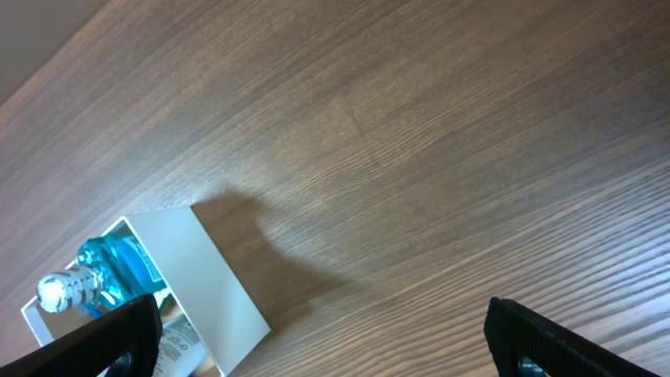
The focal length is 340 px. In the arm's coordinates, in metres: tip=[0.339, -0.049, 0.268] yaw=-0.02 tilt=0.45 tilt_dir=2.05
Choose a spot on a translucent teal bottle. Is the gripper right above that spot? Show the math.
Translucent teal bottle: at (115, 275)
Where the gripper would land: (391, 212)
Gap right in the picture ≈ -0.236 m
Gap up in the picture ≈ -0.054 m
Picture right, in the arm's axes = (cos(yaw), sin(yaw)) = (cos(-0.02), sin(-0.02)) = (1.000, -0.020)
Picture up, in the arm's axes = (-sin(yaw), cos(yaw)) = (0.020, 1.000)
Move = gap right × picture right + gap up × picture up = -0.236 × (1.000, -0.020) + (-0.054) × (0.020, 1.000) = (-0.237, -0.049) m
New position = tip + move = (0.339, -0.049) + (-0.237, -0.049) = (0.102, -0.098) m
Distance to move = √((-0.237)² + (-0.049)²) = 0.242 m
Lined up (within 0.02 m)? 0.242 ≥ 0.02, so no
